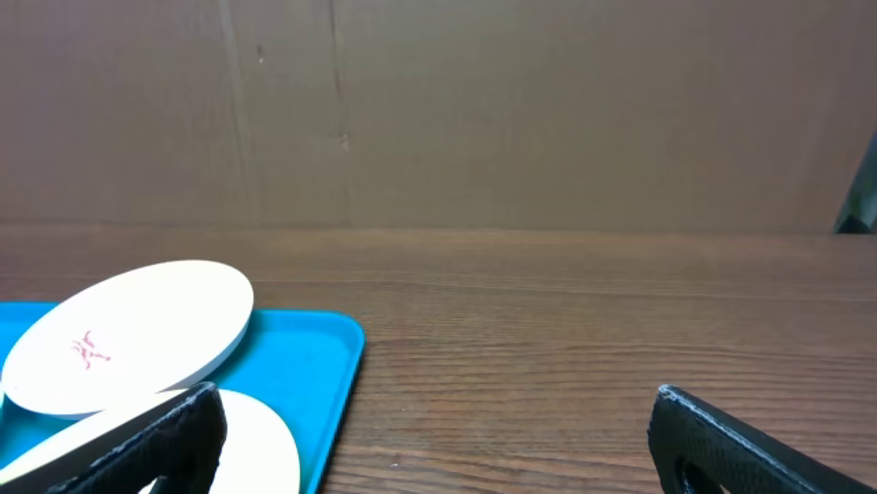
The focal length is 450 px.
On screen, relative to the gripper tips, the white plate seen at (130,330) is higher.
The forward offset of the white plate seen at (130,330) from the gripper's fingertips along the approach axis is 26 cm.
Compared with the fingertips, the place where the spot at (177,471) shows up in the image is lower.
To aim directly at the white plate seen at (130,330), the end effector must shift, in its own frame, down.
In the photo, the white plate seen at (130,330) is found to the left of the gripper.
